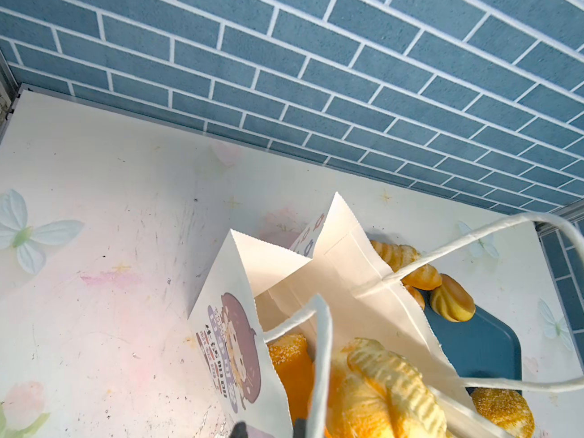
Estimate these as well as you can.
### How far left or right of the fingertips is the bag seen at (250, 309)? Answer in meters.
Roughly 0.010 m left.

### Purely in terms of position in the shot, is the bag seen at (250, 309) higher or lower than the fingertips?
The bag seen at (250, 309) is higher in the shot.

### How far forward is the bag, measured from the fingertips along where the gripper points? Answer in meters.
Still 0.078 m.

